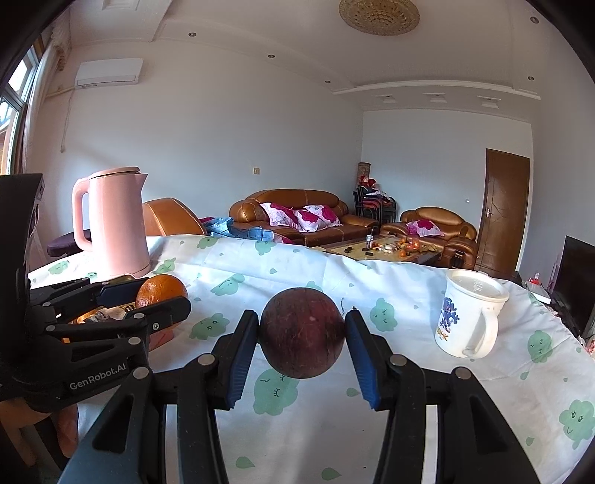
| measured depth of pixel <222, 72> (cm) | 208.8 |
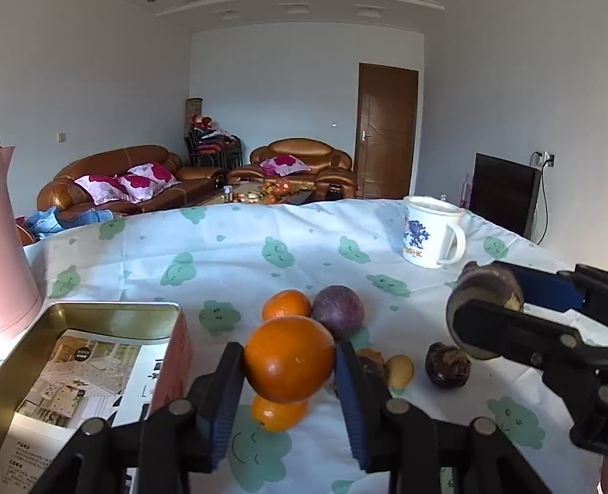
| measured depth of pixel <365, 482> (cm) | 13.8 |
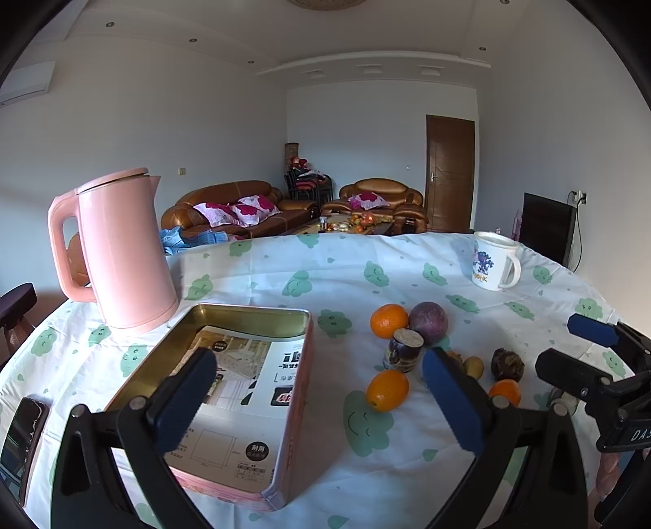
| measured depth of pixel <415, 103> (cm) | 325.2 |
